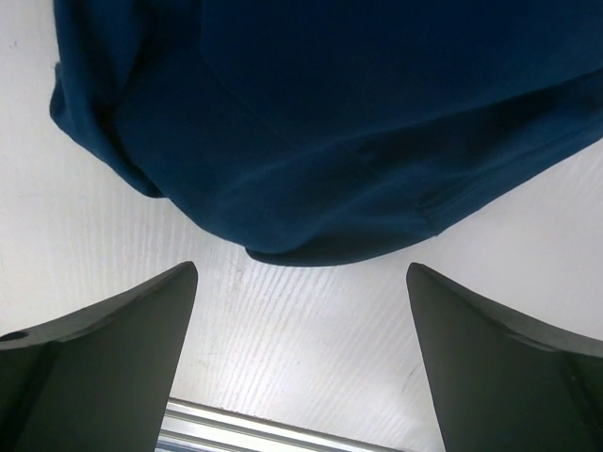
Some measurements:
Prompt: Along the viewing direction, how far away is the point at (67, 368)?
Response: About 6.9 cm

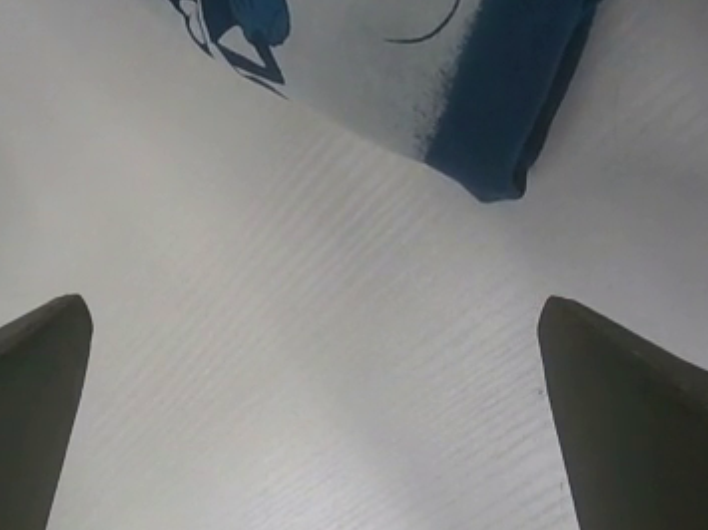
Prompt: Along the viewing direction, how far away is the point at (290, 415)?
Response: About 27.1 cm

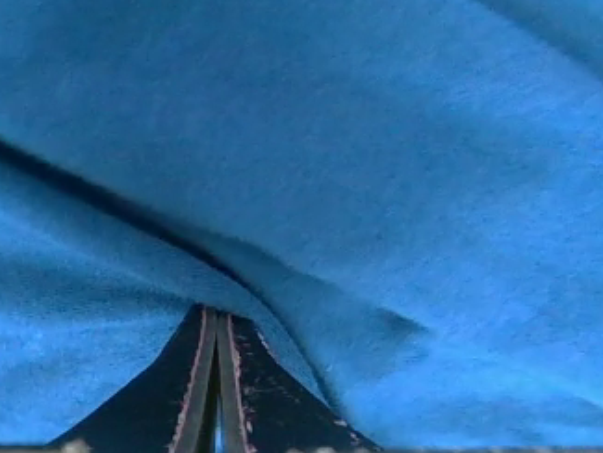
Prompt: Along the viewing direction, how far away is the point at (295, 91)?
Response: About 12.4 cm

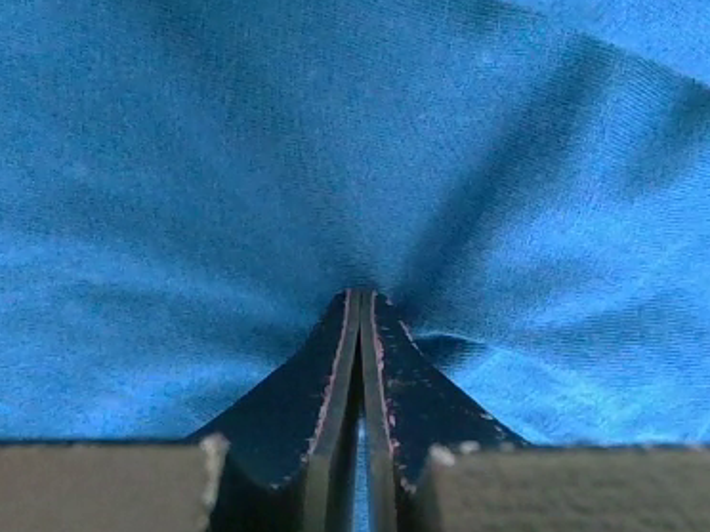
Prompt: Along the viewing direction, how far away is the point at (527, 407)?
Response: About 16.6 cm

